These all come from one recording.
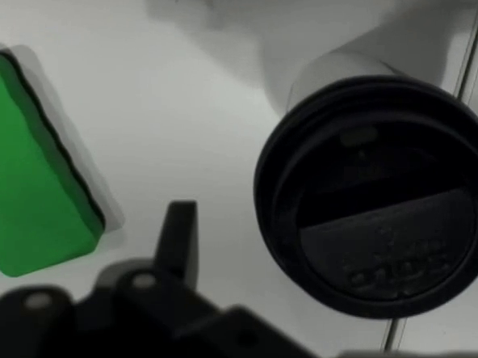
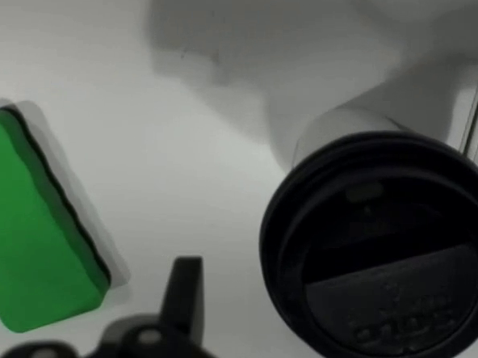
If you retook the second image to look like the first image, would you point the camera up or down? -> down
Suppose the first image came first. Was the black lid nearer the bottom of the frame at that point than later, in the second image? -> no
